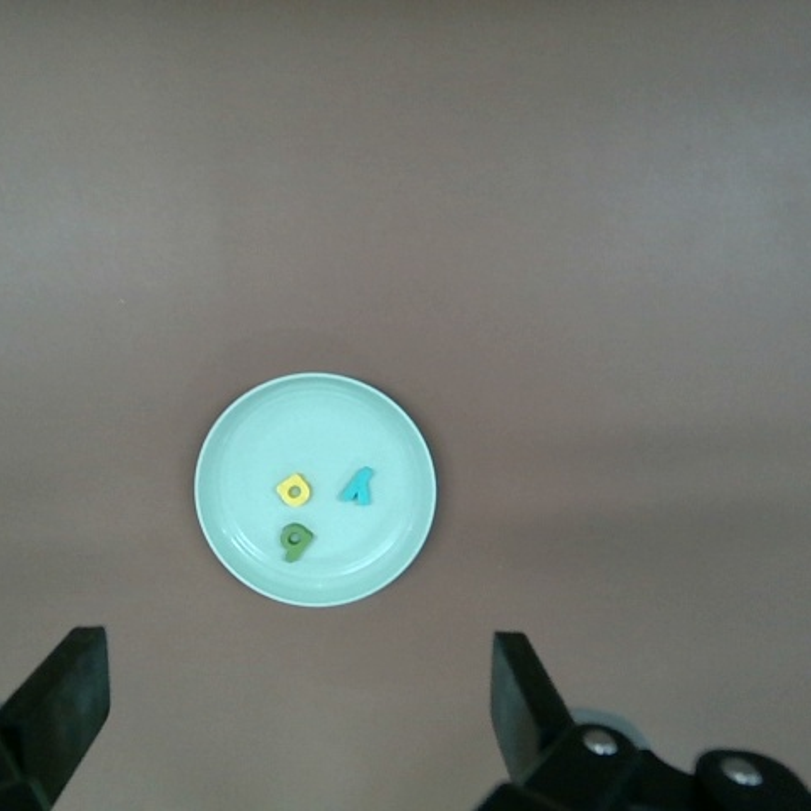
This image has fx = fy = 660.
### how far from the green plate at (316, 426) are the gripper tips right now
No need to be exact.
Roughly 0.39 m.

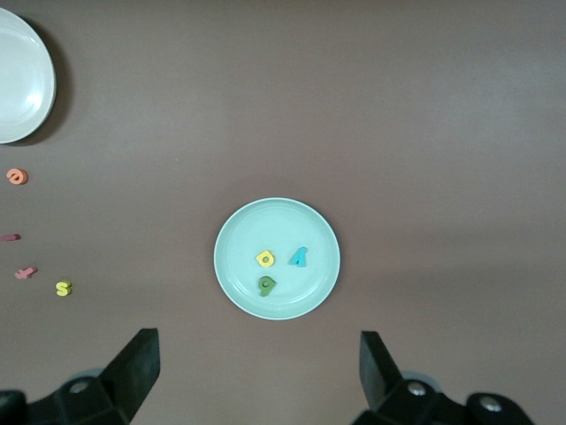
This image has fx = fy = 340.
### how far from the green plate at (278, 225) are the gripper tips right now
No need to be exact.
Roughly 0.39 m.

